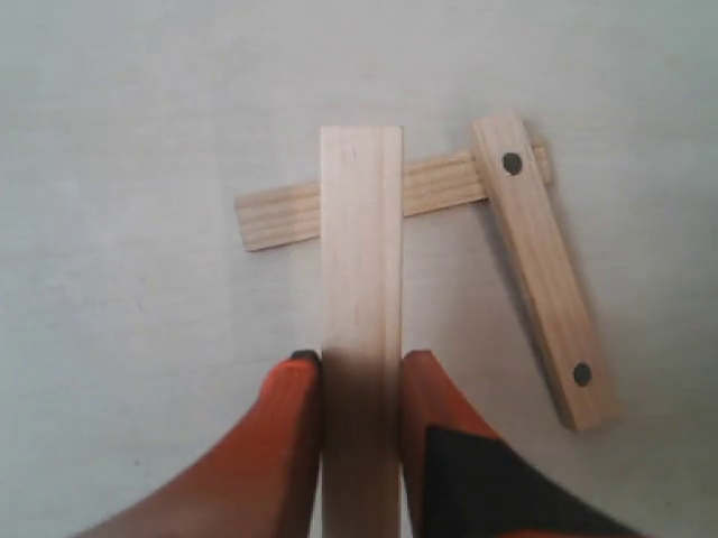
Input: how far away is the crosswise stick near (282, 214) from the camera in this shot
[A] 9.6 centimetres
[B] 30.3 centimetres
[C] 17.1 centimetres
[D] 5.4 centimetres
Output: C
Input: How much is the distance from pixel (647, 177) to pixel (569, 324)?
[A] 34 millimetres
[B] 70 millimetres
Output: B
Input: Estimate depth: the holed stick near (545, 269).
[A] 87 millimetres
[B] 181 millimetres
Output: B
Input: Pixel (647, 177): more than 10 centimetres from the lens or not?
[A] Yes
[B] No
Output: A
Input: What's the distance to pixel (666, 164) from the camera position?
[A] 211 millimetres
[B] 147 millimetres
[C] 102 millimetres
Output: A
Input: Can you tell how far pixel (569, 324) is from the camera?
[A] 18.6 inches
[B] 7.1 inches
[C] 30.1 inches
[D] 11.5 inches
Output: B
